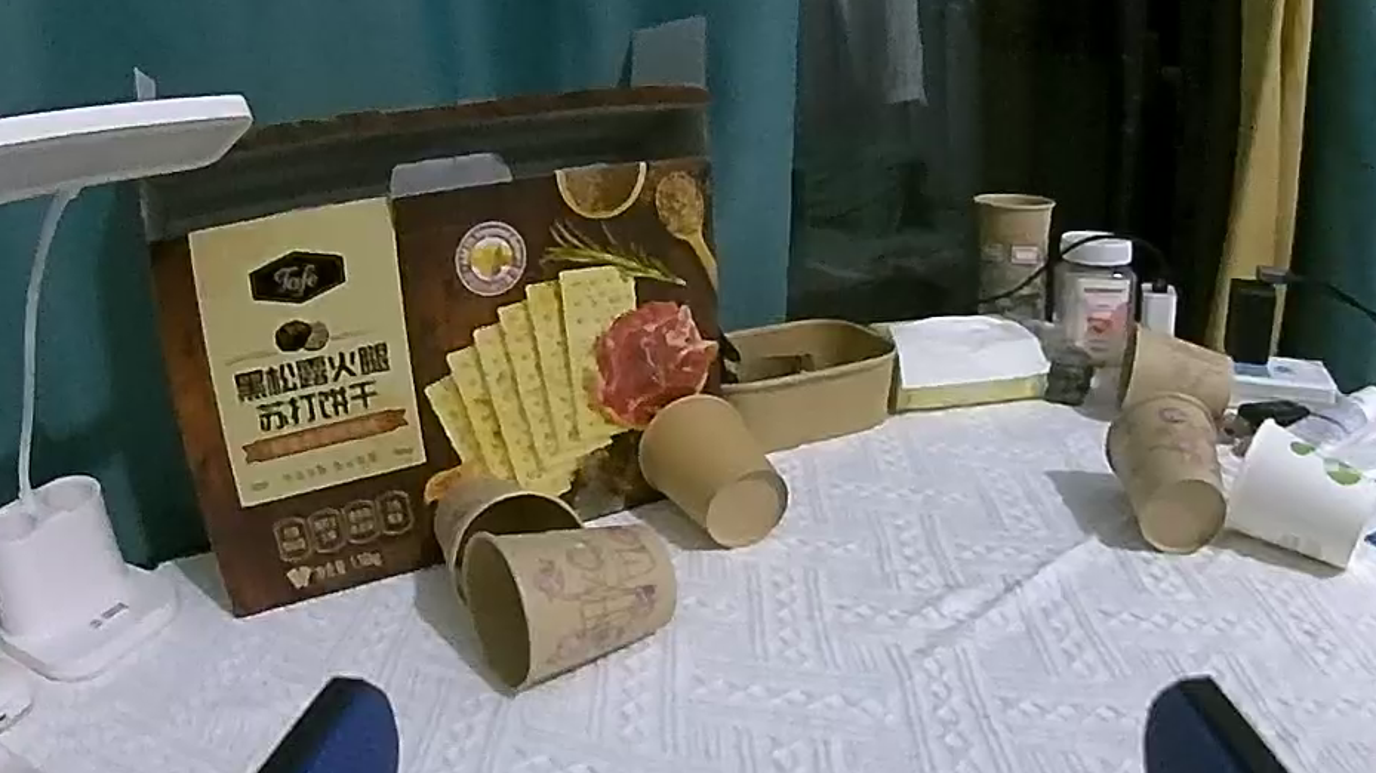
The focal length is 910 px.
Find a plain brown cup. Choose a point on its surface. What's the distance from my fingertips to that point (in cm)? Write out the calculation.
Where the fingertips would meet: pixel (764, 661), depth ~ 13.1 cm
Plain brown cup: pixel (716, 470), depth ~ 52.1 cm
Forward = object depth - fingertip depth = 52.1 - 13.1 = 39.0 cm
Right of the fingertips ~ -2.8 cm
Down from the fingertips ~ -0.8 cm
Straight-line distance = sqrt(forward**2 + right**2 + down**2) = sqrt(39.0**2 + (-2.8)**2 + (-0.8)**2) = 39.1 cm
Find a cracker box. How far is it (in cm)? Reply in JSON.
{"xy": [439, 348], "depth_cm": 47.7}
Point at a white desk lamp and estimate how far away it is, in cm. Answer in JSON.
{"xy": [58, 569], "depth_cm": 39.3}
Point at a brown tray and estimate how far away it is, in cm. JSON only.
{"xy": [812, 381], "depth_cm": 64.9}
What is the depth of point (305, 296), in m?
0.427
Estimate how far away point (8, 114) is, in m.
0.374
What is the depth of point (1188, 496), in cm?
48.0
